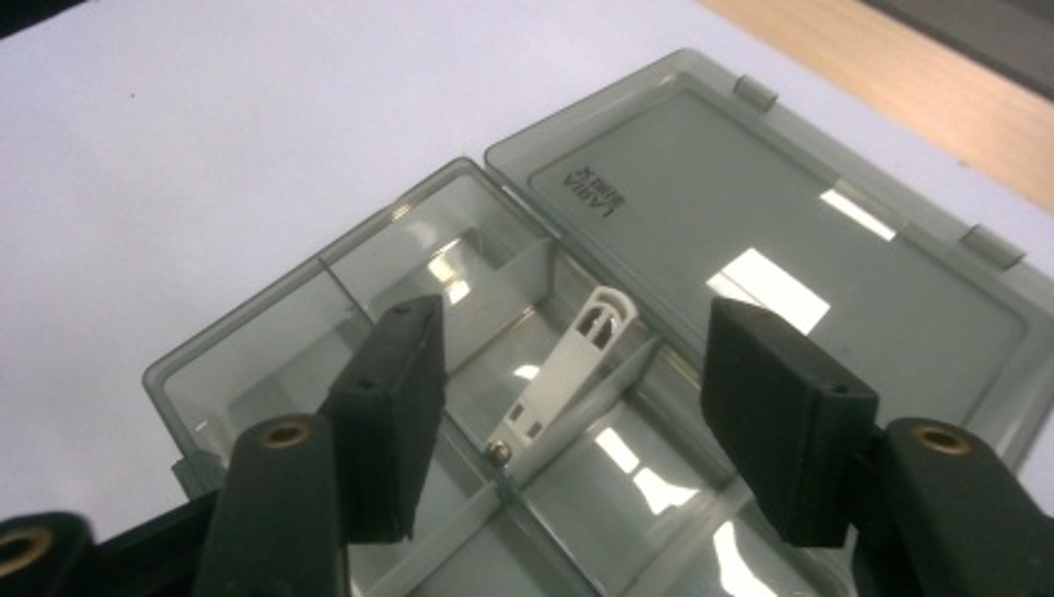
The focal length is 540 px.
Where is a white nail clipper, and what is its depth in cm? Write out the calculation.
Pixel: (605, 317)
Edges: (495, 462), (621, 295)
Apparent span = sqrt((621 - 495)**2 + (462 - 295)**2) = 209 px
True span ~ 6.8 cm
Depth = focal length * true span / apparent span = 540 * 6.8 / 209 = 17.6 cm
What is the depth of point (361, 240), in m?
0.190
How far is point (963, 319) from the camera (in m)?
0.204
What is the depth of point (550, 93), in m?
0.270
